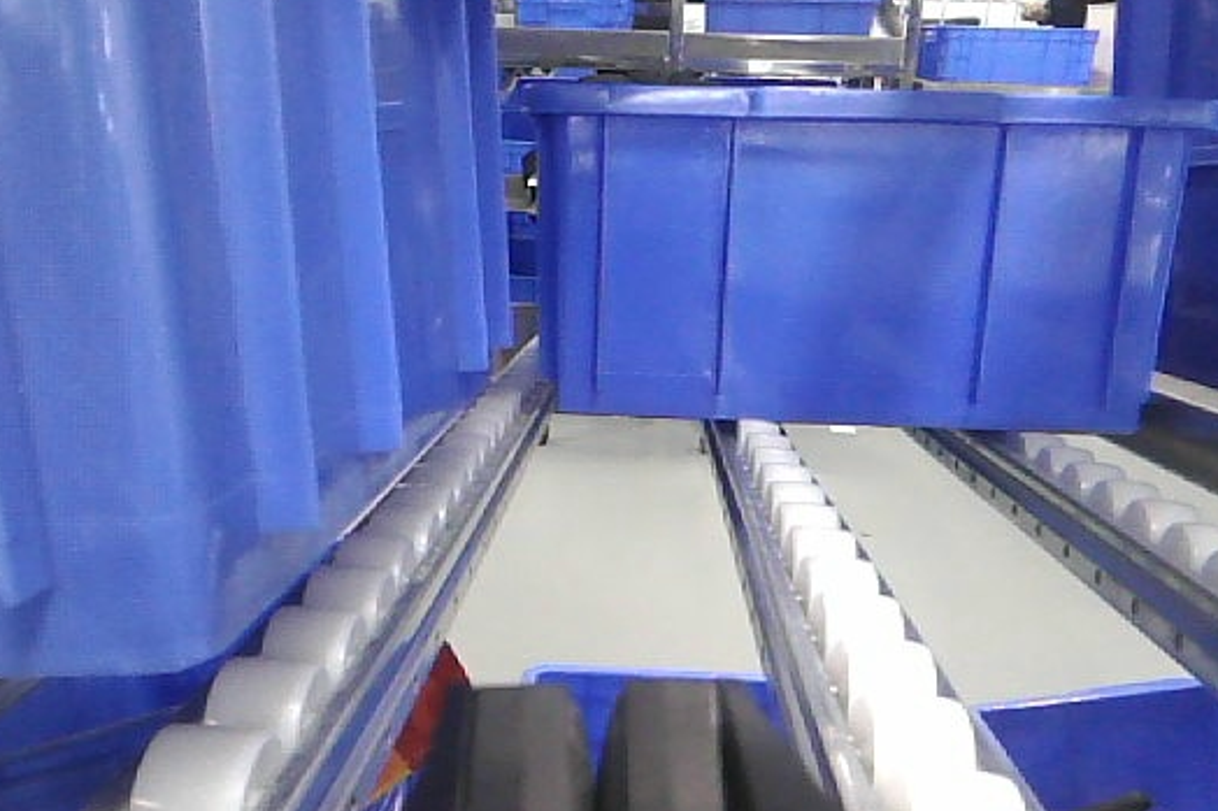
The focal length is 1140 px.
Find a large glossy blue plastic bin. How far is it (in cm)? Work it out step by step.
Location: (828, 254)
Edge pixels: (539, 244), (1169, 267)
Span in the image = √((1169 − 539)² + (267 − 244)²) = 630 px
Actual span ≈ 33.7 cm
Depth = focal length × actual span ÷ span in the image = 1140 × 33.7 ÷ 630 = 61.0 cm
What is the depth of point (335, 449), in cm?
28.5
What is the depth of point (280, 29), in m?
0.24
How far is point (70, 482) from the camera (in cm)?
19.7
